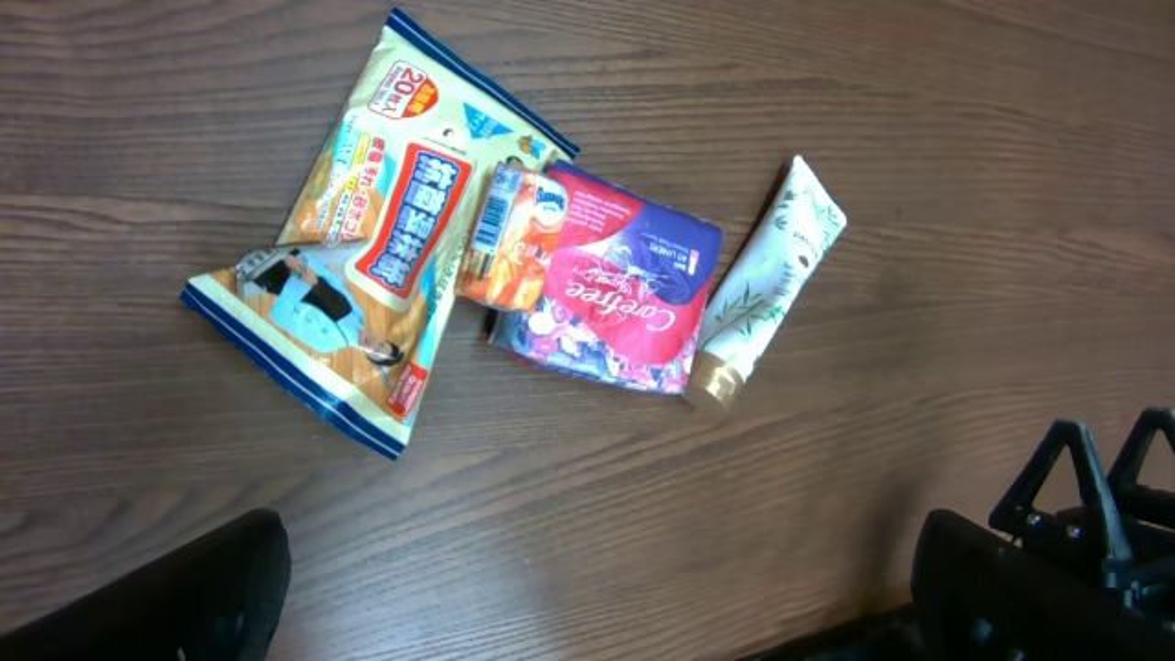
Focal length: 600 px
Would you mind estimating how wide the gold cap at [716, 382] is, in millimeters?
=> 35 millimeters.
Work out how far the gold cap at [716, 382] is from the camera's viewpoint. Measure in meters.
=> 0.416 meters.
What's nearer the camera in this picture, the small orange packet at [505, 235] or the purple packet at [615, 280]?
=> The small orange packet.
